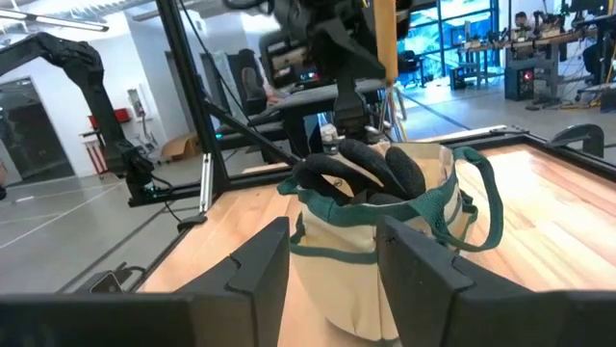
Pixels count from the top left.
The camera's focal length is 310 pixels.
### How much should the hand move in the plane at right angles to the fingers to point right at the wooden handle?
2.4 inches right, then 3.0 inches up

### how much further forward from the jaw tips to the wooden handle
8.0 inches

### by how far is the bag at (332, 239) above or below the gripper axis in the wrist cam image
3.2 inches down

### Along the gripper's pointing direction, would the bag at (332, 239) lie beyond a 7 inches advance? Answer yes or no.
no

